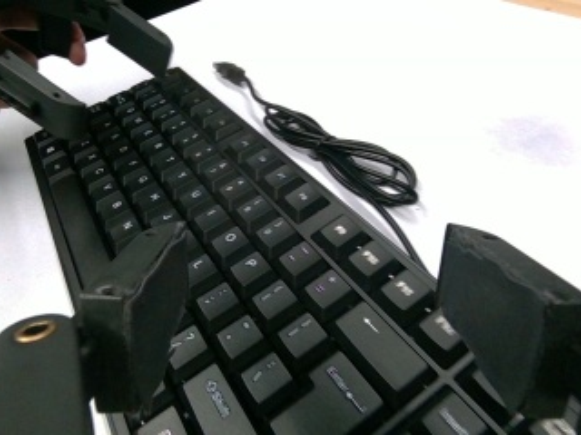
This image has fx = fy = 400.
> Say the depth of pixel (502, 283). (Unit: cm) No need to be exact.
About 7 cm.
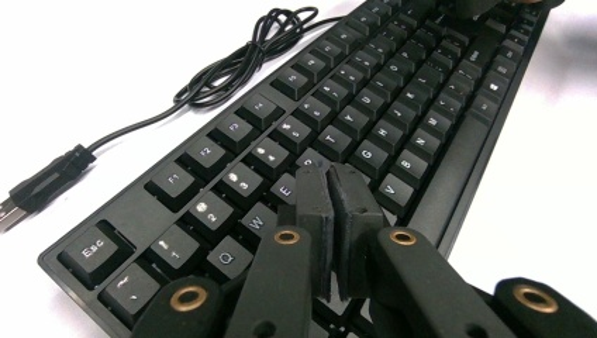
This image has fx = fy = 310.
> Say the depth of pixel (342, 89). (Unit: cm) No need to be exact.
About 17 cm.
